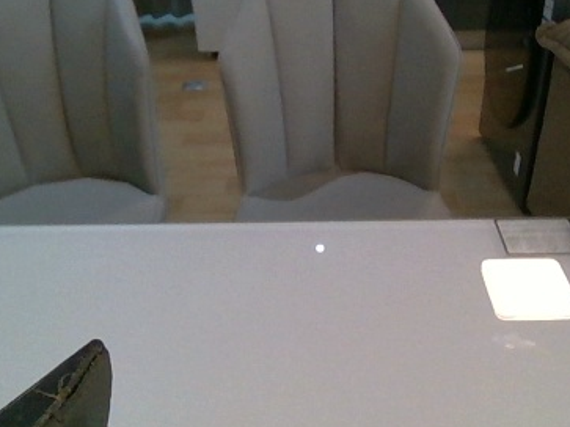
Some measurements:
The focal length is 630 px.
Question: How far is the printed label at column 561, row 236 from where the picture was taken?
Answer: Roughly 73.7 centimetres.

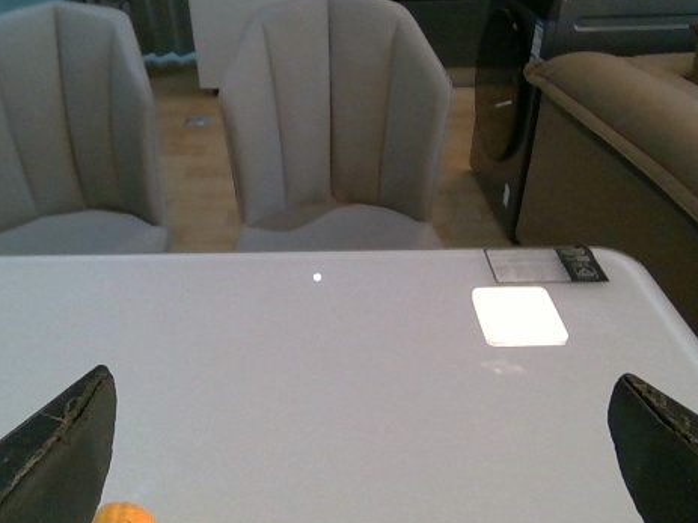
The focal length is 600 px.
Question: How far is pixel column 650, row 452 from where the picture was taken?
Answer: Roughly 9.2 centimetres.

